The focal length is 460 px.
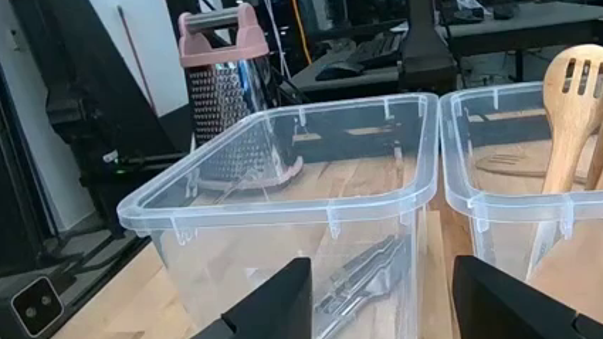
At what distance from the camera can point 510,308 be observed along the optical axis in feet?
0.24

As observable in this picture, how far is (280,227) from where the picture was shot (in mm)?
218

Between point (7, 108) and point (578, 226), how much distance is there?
314.7 centimetres

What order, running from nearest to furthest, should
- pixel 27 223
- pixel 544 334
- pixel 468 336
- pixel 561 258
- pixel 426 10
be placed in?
pixel 544 334 < pixel 468 336 < pixel 561 258 < pixel 426 10 < pixel 27 223

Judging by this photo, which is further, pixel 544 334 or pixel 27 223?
pixel 27 223

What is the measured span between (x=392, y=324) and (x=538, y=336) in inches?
7.52

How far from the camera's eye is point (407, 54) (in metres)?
0.68

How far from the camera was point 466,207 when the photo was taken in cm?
19.6

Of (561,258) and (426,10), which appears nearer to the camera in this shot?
(561,258)

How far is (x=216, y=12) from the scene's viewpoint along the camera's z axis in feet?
2.23

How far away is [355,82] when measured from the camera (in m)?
1.05

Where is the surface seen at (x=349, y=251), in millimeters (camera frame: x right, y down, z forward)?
(24, 40, 219)

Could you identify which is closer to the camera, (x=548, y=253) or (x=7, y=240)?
(x=548, y=253)

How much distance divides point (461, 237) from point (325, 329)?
0.817 ft

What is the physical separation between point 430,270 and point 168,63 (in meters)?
4.68

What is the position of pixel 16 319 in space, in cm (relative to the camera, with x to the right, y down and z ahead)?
(-24.6, 13.1, 41.1)

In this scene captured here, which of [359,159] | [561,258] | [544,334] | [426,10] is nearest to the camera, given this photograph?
[544,334]

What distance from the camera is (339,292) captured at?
0.24 meters

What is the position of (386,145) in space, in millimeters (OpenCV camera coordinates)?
(82, -23, 437)

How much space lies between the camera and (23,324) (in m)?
0.41

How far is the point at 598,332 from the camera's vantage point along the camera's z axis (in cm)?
6.3

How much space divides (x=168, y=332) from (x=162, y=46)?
15.245ft

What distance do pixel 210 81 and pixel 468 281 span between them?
0.64m
